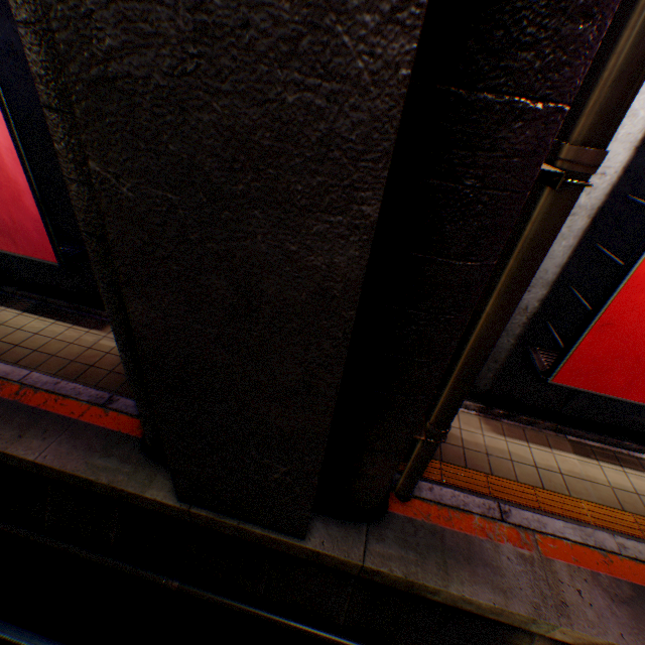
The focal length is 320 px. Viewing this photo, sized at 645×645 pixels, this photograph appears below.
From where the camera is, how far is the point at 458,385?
2887 millimetres

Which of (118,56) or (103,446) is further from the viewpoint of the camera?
(103,446)

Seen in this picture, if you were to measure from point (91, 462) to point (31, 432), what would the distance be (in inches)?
38.3

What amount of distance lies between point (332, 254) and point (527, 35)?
120cm

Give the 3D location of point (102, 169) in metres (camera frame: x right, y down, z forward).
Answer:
(-1.14, -0.79, 1.66)

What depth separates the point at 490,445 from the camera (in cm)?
486

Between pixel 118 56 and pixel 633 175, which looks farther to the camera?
pixel 633 175

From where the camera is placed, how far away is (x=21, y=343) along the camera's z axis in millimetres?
5332

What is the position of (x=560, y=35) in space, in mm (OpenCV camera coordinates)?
(987, -1188, 1336)

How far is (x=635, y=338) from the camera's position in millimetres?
3592

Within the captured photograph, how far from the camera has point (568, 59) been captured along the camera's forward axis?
1388mm

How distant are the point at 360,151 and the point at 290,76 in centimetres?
39

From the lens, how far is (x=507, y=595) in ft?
11.0

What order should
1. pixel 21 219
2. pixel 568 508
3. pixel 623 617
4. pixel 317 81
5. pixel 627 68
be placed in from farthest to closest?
pixel 21 219, pixel 568 508, pixel 623 617, pixel 627 68, pixel 317 81

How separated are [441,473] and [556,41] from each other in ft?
14.7

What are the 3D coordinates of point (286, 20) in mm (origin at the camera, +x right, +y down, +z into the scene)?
(-131, -1105, 1181)

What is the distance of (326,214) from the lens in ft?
5.04

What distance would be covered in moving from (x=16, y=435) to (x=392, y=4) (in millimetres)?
5658

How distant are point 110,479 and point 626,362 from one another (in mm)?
6205

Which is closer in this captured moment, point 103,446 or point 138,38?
point 138,38

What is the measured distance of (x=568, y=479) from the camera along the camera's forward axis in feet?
15.0

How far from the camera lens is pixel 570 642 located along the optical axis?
3371mm

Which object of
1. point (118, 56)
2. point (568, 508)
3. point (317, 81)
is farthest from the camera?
point (568, 508)
